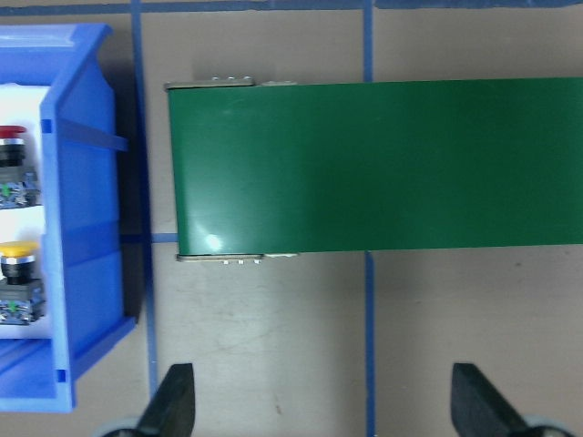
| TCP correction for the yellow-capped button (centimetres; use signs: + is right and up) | [-28.2, +0.2] |
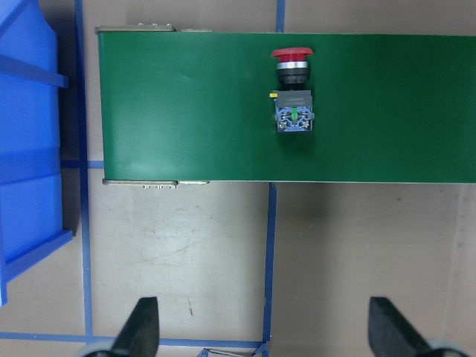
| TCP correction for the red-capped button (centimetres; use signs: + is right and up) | [+3.8, +16.1] |
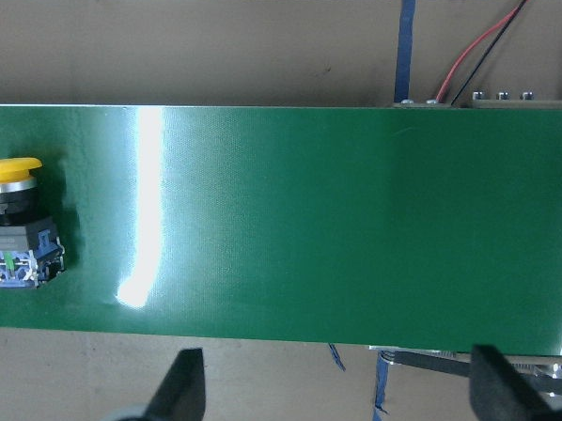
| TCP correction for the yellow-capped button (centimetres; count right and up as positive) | [-18.8, +6.4] |
